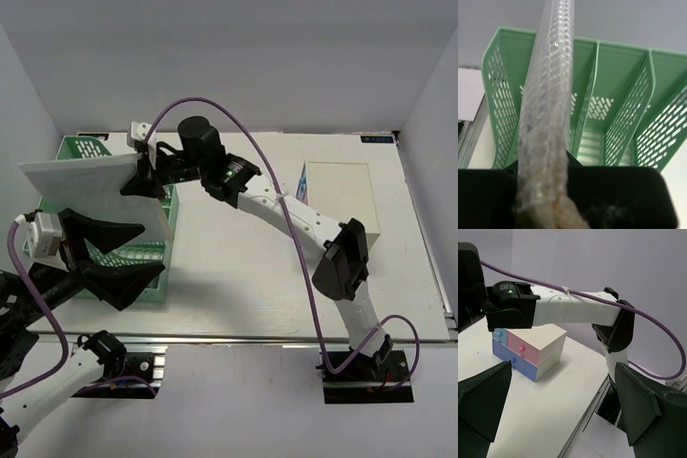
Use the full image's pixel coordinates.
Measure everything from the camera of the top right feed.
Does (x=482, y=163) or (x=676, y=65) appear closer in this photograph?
(x=676, y=65)

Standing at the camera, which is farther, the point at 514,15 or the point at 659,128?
the point at 514,15

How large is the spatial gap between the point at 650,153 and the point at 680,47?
0.987ft

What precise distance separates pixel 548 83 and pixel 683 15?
1.622 feet

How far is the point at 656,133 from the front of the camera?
0.398m

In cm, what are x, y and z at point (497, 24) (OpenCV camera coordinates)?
(-19.2, -23.0, 46.7)

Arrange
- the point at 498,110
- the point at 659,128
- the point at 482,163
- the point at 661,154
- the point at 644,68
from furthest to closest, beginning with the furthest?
1. the point at 482,163
2. the point at 659,128
3. the point at 661,154
4. the point at 498,110
5. the point at 644,68

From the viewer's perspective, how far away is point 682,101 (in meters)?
0.327

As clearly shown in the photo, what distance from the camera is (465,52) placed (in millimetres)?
544

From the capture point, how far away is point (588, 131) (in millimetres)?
513

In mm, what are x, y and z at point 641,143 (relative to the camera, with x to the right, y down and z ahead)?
(166, 71, 463)

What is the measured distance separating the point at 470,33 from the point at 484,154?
1.075ft

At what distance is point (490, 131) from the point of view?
484mm

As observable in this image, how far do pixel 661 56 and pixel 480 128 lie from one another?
449mm

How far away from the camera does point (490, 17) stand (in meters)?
0.451

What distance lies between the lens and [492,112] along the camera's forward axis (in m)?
0.310

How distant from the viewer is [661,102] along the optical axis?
1.277 ft

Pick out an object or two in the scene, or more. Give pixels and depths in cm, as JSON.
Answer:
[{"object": "white padded sheet", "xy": [547, 95], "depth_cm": 7.2}, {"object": "green rack", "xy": [621, 120], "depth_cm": 38.7}]
